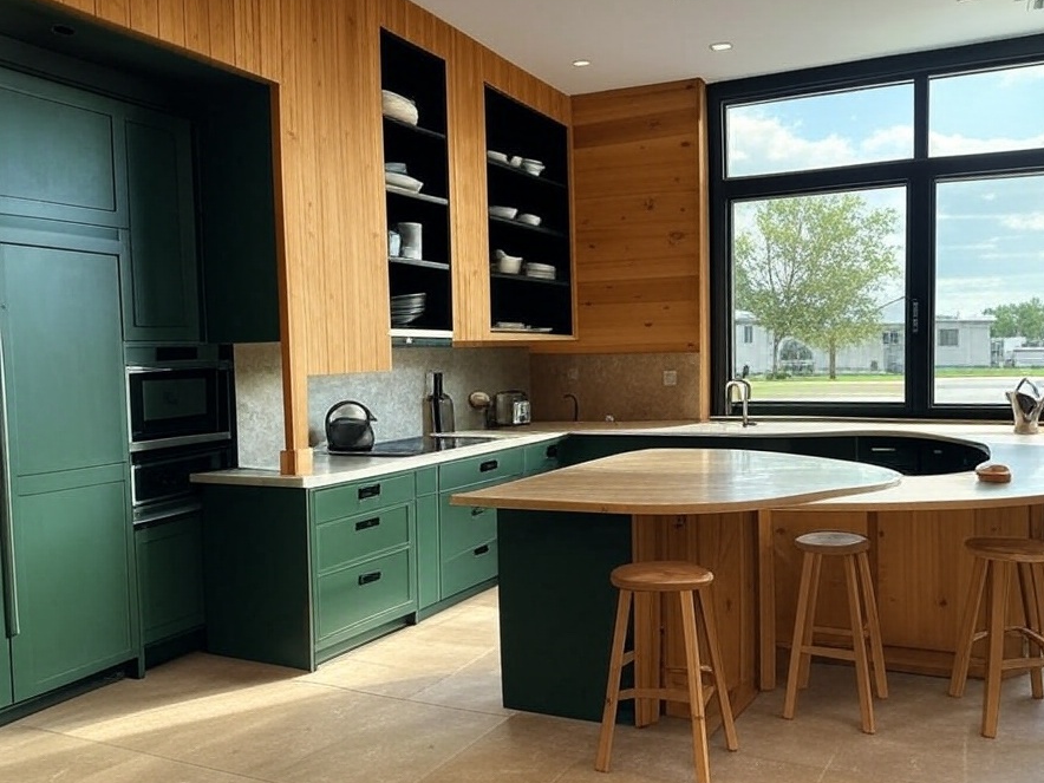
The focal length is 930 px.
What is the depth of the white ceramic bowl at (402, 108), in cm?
453.5
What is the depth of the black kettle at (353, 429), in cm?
451.6
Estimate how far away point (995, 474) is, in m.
3.322
